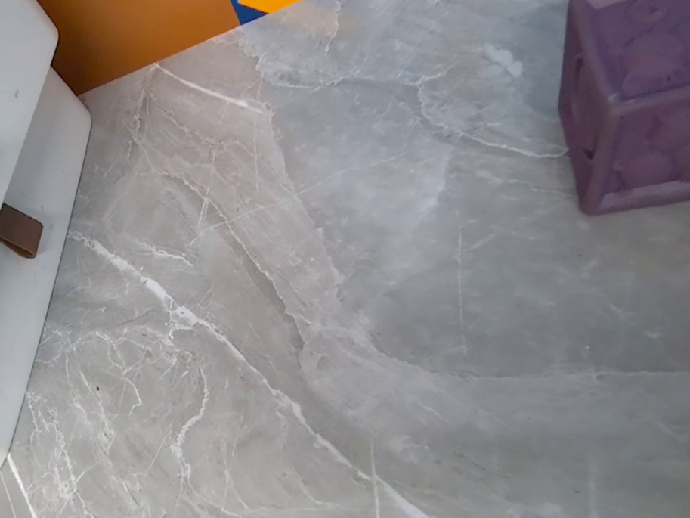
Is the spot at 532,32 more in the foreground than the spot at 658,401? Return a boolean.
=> False
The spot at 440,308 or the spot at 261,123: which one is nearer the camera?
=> spot at 440,308
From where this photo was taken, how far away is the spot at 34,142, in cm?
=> 28.8
